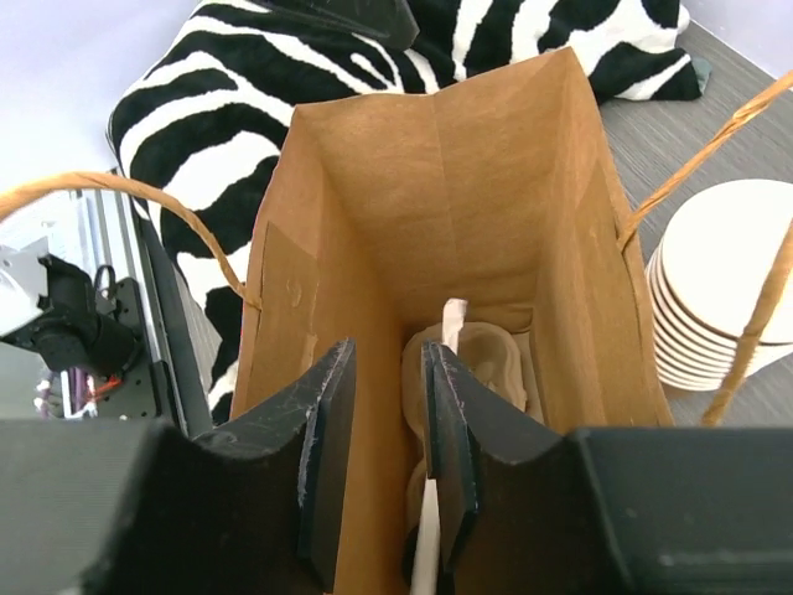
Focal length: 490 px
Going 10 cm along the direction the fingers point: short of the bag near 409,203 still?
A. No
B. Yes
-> B
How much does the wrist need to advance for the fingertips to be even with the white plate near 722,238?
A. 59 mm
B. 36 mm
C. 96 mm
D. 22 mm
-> C
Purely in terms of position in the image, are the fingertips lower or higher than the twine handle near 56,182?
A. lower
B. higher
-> A
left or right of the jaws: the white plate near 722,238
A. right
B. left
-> A
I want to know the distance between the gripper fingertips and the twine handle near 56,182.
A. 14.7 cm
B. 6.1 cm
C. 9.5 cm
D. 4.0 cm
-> C
